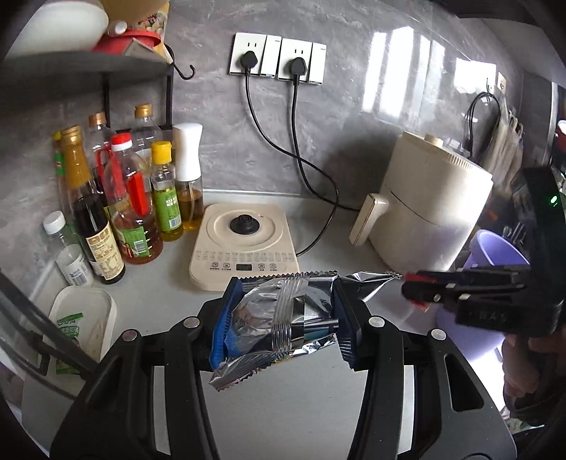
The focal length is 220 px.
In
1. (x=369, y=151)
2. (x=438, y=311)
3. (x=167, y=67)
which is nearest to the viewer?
(x=167, y=67)

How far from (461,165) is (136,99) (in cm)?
58.8

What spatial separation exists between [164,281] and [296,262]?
0.216 meters

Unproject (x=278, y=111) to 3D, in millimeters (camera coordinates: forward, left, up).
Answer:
(380, 7, 223)

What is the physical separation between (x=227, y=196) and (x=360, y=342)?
1.427 feet

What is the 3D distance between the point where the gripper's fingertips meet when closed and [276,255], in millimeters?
223

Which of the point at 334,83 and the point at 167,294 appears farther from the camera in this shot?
the point at 334,83

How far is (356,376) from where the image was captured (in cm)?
21.8

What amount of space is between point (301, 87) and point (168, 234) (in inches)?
14.81

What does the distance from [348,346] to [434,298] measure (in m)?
0.108

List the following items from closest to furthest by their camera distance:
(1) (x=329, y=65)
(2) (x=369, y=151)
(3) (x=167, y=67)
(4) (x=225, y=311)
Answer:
(4) (x=225, y=311), (3) (x=167, y=67), (1) (x=329, y=65), (2) (x=369, y=151)

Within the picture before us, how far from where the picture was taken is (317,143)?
428mm

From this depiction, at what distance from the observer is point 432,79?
0.339m

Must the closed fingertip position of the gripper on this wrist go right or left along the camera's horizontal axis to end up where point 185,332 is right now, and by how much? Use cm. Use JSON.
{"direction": "left", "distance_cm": 3.6}

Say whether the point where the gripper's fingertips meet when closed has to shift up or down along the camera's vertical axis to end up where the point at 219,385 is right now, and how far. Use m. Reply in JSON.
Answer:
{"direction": "down", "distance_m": 0.039}

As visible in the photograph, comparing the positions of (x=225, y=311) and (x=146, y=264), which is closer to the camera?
(x=225, y=311)

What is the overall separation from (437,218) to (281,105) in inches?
13.71

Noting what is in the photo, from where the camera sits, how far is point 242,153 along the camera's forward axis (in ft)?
1.379

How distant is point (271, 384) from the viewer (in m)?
0.204

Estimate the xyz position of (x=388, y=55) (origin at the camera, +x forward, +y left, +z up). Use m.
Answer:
(0.312, -0.226, 0.367)

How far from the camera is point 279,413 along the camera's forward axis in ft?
0.571

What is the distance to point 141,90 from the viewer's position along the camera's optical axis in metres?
0.294

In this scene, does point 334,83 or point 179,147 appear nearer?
point 179,147

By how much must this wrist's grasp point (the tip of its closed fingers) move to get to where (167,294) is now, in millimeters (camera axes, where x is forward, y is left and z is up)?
(153, 172, -67)

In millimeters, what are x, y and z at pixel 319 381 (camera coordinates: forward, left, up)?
(212, -45, -187)

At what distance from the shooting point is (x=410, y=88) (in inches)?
14.09

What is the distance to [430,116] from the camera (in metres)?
0.398
